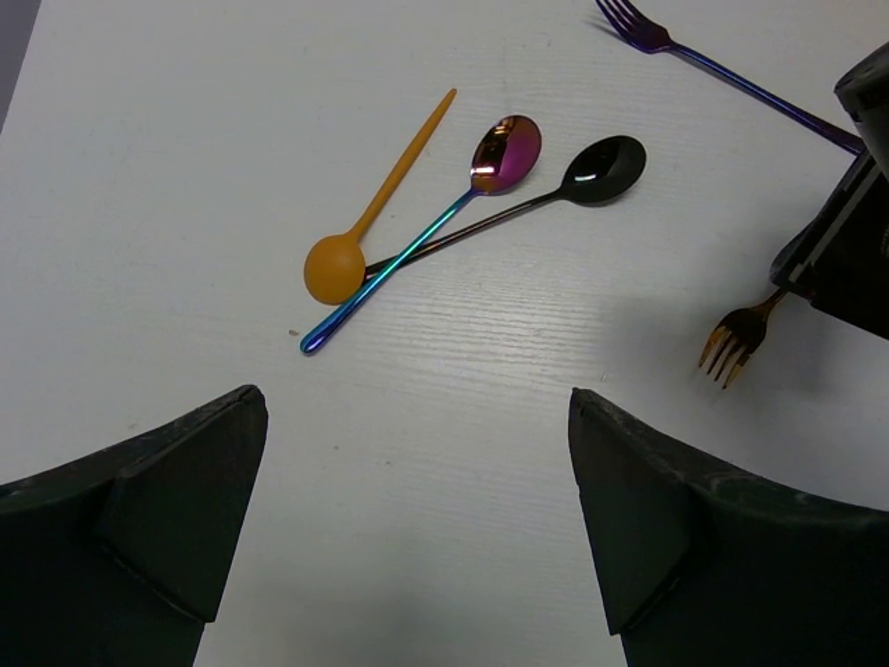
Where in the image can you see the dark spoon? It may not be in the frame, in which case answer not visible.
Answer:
(604, 170)
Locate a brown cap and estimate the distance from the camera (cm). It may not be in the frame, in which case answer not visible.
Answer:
not visible
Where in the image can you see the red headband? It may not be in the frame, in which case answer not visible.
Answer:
not visible
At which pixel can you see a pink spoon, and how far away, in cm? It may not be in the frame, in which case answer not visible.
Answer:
(503, 153), 35 centimetres
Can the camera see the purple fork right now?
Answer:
yes
